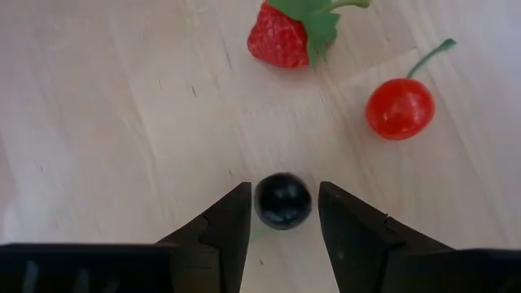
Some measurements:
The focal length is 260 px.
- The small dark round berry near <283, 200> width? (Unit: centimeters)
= 2.3
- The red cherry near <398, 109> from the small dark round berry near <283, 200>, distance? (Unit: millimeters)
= 55
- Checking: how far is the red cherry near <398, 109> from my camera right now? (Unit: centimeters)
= 9.7
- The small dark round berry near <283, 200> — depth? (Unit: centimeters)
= 10.4
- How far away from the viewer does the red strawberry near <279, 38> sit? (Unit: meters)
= 0.104
